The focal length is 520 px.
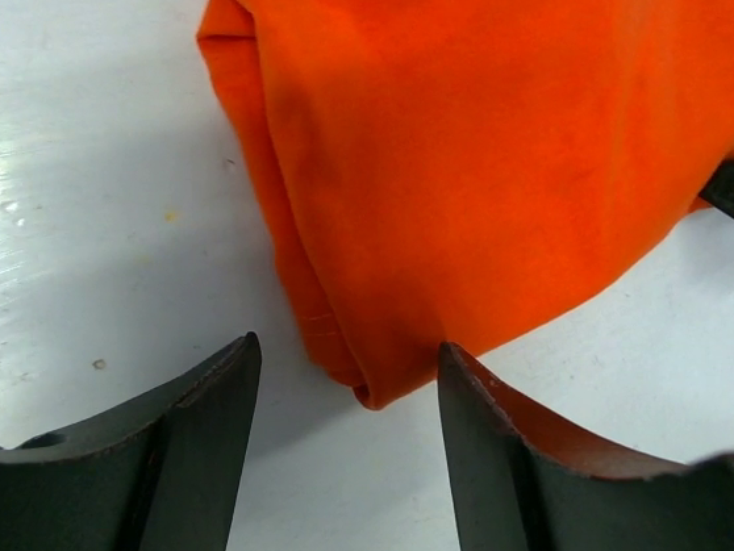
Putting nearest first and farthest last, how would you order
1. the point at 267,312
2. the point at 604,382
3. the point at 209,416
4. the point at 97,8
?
the point at 209,416 → the point at 97,8 → the point at 267,312 → the point at 604,382

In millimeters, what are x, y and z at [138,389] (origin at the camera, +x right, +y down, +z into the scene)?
(-63, 32, 140)

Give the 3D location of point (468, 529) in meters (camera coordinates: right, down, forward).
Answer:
(0.021, 0.052, 0.103)

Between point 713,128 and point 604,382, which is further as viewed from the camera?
point 604,382

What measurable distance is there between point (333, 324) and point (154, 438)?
0.226 feet

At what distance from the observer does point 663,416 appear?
26.3cm

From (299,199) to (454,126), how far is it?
4.9 cm

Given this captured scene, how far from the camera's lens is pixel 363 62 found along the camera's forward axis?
0.131 m

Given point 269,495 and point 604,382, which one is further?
point 604,382

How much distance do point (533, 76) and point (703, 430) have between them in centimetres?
24.1

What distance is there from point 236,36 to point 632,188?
138 mm

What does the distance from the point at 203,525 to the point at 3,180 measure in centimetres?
9.2

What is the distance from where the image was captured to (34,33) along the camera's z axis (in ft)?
0.394

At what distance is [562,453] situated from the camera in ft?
0.236

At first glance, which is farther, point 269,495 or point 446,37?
point 269,495

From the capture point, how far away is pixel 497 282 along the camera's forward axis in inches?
6.28

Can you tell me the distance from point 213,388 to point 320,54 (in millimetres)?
81

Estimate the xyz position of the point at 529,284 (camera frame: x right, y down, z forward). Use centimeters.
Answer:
(5.2, 0.3, 16.6)

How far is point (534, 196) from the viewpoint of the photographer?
16.1cm

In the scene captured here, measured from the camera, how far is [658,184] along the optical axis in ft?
0.610

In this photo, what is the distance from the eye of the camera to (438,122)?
0.142 metres

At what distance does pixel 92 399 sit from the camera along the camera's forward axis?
0.444 ft

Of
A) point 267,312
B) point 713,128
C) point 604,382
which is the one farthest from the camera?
point 604,382
